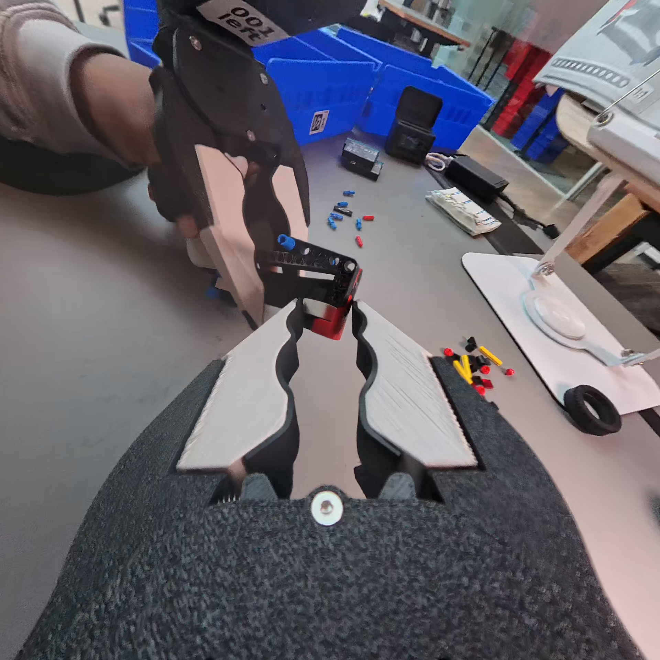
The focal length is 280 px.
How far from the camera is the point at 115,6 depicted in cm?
233.9

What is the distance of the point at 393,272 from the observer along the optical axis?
30.2 cm

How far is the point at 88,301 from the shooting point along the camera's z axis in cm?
18.7

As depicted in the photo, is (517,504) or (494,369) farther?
(494,369)

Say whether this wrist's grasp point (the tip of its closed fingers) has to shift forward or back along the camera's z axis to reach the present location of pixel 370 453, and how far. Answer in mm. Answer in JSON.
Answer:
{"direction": "back", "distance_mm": 79}

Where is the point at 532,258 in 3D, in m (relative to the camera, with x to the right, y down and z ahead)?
(0.301, -0.106, 0.411)

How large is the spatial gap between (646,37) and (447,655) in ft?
1.393

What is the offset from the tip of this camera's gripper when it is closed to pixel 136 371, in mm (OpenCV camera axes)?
(-119, 40, 17)

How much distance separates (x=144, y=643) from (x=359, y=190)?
433 mm

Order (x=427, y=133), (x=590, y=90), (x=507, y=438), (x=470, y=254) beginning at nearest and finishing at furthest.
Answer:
(x=507, y=438), (x=590, y=90), (x=470, y=254), (x=427, y=133)

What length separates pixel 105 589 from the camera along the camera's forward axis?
1.66 inches

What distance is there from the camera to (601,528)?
195 millimetres

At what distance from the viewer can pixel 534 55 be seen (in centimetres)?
361.4

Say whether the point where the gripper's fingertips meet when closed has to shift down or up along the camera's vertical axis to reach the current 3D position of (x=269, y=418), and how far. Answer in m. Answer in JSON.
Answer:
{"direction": "down", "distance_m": 0.038}

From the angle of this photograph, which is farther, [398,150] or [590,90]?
[398,150]

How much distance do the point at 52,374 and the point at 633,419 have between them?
472 millimetres

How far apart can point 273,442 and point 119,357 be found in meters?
0.157

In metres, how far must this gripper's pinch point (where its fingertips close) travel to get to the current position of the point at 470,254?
0.296

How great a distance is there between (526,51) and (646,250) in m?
3.095

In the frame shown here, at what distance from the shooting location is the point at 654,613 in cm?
17.2

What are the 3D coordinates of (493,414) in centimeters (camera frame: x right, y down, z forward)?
(4.4, 2.3, 7.5)

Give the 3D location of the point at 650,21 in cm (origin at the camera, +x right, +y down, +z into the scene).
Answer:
(26.7, -25.7, 23.1)

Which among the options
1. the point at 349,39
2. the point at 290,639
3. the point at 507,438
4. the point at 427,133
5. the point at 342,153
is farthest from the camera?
the point at 349,39

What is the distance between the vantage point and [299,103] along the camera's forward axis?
1.159 feet

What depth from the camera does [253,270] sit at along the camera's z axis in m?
0.162

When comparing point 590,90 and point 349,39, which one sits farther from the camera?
point 349,39

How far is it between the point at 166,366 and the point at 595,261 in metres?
2.196
